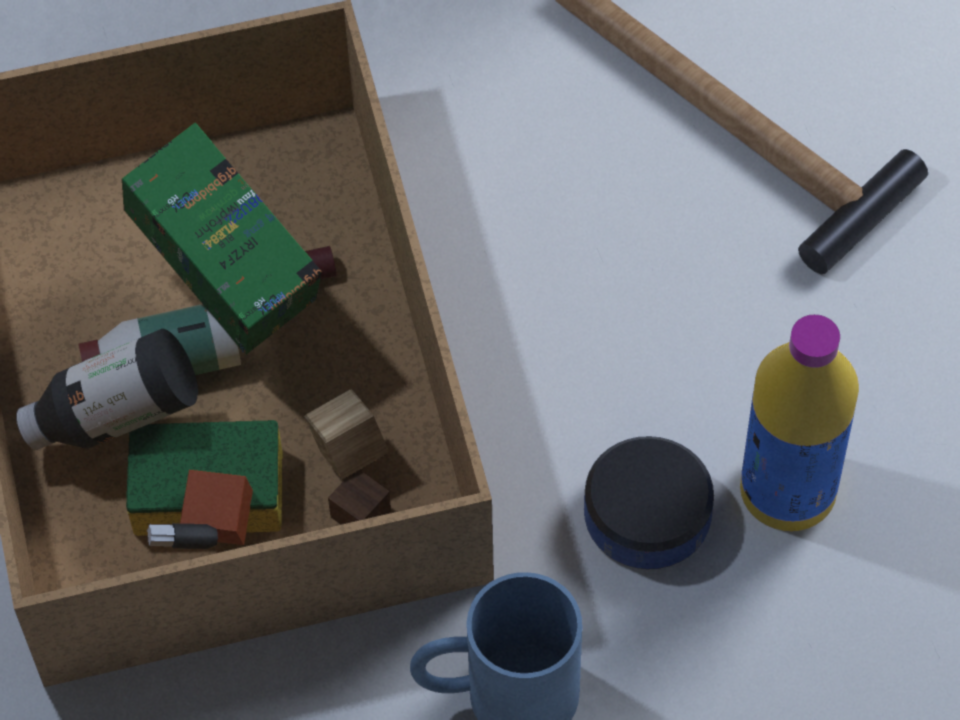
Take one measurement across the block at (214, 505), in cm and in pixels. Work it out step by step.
True size ~ 4.2 cm
Opposite edges: (184, 501), (248, 511)
Apparent size = sqrt((248 - 184)**2 + (511 - 501)**2) = 65 px
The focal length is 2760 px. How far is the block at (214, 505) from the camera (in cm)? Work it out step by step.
Depth = focal length * true size / apparent size = 2760 * 4.2 / 65 = 178.3 cm
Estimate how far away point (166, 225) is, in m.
1.797
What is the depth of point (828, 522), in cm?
183.6
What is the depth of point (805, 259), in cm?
193.1
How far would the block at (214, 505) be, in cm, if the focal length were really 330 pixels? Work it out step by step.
Depth = focal length * true size / apparent size = 330 * 4.2 / 65 = 21.3 cm
